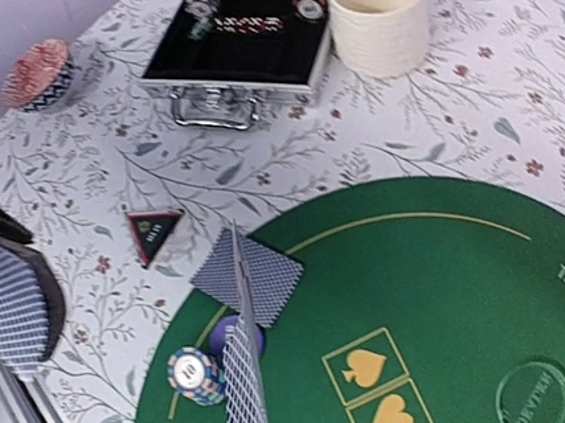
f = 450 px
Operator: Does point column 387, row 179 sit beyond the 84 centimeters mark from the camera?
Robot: no
